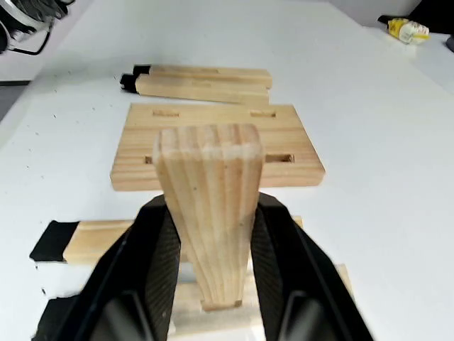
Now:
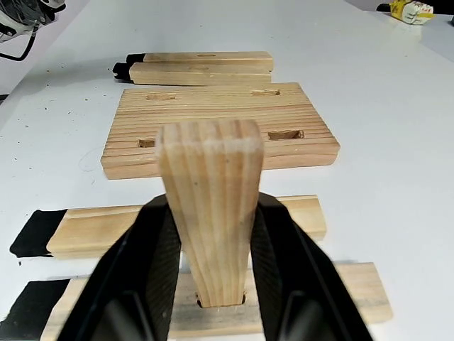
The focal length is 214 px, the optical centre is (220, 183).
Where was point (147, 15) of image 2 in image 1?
[152, 19]
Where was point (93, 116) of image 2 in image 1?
[100, 127]
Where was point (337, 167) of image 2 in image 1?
[322, 189]
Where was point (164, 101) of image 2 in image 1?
[168, 117]
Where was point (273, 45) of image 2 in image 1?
[273, 61]
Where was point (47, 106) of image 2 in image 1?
[55, 114]
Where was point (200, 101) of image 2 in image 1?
[202, 120]
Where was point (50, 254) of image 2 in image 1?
[66, 262]
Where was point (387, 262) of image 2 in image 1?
[357, 279]
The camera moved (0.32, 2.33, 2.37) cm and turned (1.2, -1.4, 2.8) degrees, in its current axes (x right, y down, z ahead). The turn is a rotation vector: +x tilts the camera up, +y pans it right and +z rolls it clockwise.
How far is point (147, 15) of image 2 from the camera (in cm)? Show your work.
Match in image 1: (152, 19)
Lens distortion: small
Without the rotation = (152, 19) rotated by (-1.2, 1.4, -2.8) degrees = (151, 31)
Parallax in y = 31 - 15 = 16 px
Pixels from centre = 31 - 183 = -152 px
Depth = (focal length * move down - pixels from centre * move ahead) / parallax = (214 * 2.33 - (-152) * 2.37) / 16 = (498.62 - (-360.24)) / 16 = 858.86 / 16 = 53.7 cm
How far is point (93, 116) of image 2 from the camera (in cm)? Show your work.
Match in image 1: (100, 127)
Lens distortion: small
Without the rotation = (100, 127) rotated by (-1.2, 1.4, -2.8) degrees = (105, 138)
Parallax in y = 138 - 116 = 22 px
Pixels from centre = 138 - 183 = -45 px
Depth = (focal length * move down - pixels from centre * move ahead) / parallax = (214 * 2.33 - (-45) * 2.37) / 22 = (498.62 - (-106.65)) / 22 = 605.27 / 22 = 27.5 cm
